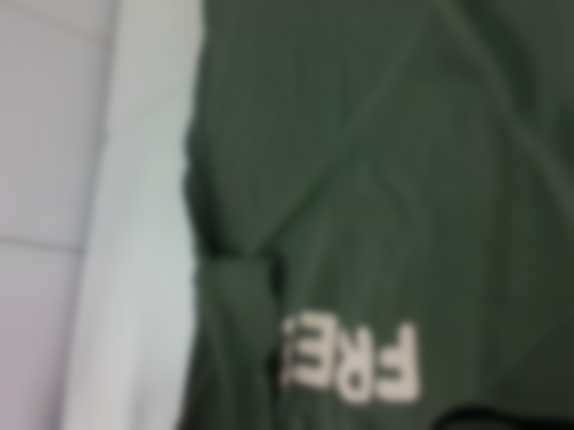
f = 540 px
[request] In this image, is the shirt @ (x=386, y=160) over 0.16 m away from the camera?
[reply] Yes
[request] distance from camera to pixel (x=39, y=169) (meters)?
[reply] 0.921 m
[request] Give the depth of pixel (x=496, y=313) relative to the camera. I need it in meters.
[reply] 0.295 m
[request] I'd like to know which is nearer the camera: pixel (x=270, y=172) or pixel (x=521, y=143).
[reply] Pixel (x=521, y=143)
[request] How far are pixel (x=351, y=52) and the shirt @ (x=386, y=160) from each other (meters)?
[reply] 0.115 m
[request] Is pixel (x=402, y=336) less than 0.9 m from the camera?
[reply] Yes
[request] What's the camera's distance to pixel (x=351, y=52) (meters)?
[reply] 0.449 m
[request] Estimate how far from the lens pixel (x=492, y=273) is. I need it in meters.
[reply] 0.301 m
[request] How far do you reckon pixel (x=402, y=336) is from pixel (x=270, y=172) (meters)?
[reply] 0.221 m
